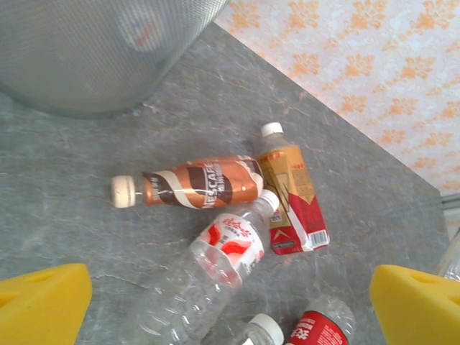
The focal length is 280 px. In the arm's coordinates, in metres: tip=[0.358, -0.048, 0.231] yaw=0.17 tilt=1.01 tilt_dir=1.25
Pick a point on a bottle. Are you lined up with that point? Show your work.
Bottle: pixel (177, 310)
Going straight down, the gripper lands at: (92, 285)
Offset right in the image ~ 0.070 m
Offset up in the image ~ -0.021 m
Image right, in the arm's axes = (cos(yaw), sin(yaw)) = (cos(0.17), sin(0.17)) = (0.986, 0.169)
Image up, in the arm's axes = (-sin(yaw), cos(yaw)) = (-0.169, 0.986)
Move = offset right * image right + offset up * image up = 0.070 * (0.986, 0.169) + (-0.021) * (-0.169, 0.986) = (0.073, -0.009) m
New position = tip + move = (0.358, -0.048) + (0.073, -0.009) = (0.431, -0.057) m
Distance to move = sqrt(0.073**2 + (-0.009)**2) = 0.074 m
Lined up (within 0.02 m)? 0.074 >= 0.02, so no
